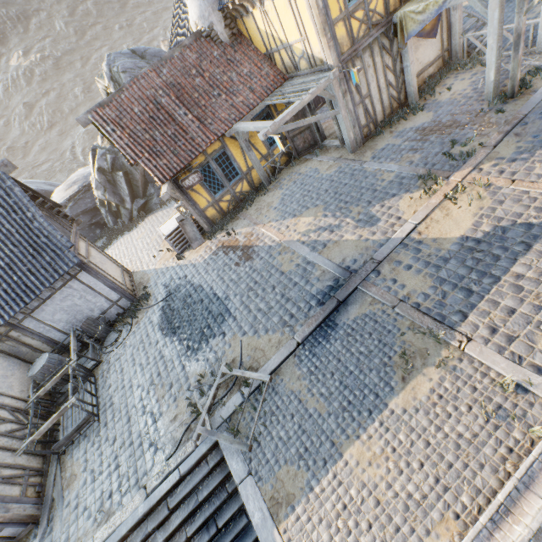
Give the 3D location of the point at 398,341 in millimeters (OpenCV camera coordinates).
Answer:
(2574, 1428, 5473)

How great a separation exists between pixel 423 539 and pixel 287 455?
229 centimetres

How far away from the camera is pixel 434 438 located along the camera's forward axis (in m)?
4.30

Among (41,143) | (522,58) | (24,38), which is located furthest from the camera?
(24,38)

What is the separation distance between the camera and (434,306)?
5539mm

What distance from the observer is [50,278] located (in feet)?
28.7

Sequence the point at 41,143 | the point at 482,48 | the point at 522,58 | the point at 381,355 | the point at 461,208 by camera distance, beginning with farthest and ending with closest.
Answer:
the point at 41,143
the point at 482,48
the point at 522,58
the point at 461,208
the point at 381,355

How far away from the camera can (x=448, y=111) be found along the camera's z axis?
31.0 ft

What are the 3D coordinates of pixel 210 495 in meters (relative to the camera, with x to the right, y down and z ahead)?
(-1.30, 4.84, 5.83)

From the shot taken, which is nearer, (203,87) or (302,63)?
(302,63)

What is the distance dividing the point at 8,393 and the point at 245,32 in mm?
15406

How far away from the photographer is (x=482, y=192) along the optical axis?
6.70 metres

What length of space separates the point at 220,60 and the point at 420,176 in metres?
8.98

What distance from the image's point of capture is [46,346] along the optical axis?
10312mm

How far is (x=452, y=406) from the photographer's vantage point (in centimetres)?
443

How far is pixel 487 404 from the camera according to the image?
13.9 feet

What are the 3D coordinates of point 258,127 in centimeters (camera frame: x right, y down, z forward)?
(-40, -471, 890)

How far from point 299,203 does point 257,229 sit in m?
1.87

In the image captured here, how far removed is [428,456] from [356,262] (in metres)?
4.34

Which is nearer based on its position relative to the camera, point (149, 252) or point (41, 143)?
point (149, 252)

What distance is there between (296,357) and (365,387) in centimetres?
165

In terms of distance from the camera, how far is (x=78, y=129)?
49.6 meters

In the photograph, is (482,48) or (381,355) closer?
(381,355)
